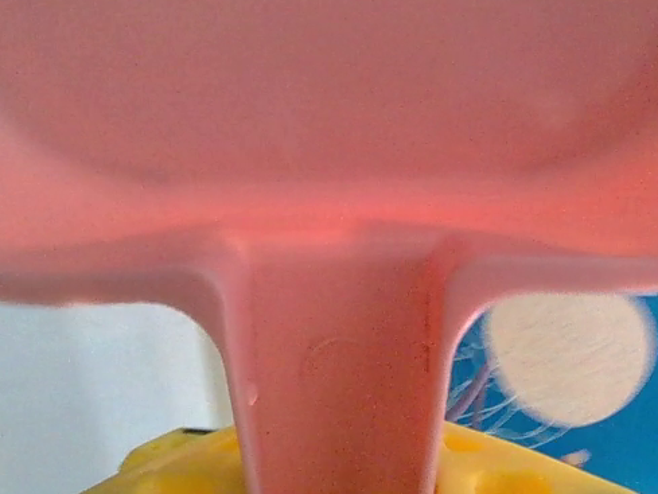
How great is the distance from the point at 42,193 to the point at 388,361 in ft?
0.172

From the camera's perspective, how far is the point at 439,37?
77mm

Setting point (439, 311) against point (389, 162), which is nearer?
point (439, 311)

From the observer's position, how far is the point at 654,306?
0.745m

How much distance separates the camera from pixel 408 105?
0.262 feet

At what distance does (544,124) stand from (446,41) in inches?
0.78

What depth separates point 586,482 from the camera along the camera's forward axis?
70mm

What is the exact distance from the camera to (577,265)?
0.057m

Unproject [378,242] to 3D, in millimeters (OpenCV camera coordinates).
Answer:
(6, 0, 61)

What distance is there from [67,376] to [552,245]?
0.600 metres

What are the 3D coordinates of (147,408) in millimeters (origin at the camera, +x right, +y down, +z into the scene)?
(-233, 208, 682)

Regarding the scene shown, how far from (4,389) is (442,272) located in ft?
1.766

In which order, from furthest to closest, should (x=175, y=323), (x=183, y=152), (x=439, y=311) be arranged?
(x=175, y=323)
(x=183, y=152)
(x=439, y=311)

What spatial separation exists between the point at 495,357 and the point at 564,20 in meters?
0.786

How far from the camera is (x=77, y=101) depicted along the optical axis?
0.079 m

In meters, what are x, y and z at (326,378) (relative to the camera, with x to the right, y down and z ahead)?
(0.000, 0.016, 0.065)

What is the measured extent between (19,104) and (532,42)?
0.252 feet

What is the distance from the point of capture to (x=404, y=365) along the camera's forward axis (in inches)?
2.51

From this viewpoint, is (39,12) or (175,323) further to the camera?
(175,323)

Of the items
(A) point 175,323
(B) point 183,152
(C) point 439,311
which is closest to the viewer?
(C) point 439,311

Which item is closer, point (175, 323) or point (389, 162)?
point (389, 162)

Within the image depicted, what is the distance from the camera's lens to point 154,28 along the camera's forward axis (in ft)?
0.250

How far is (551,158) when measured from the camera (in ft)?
0.260
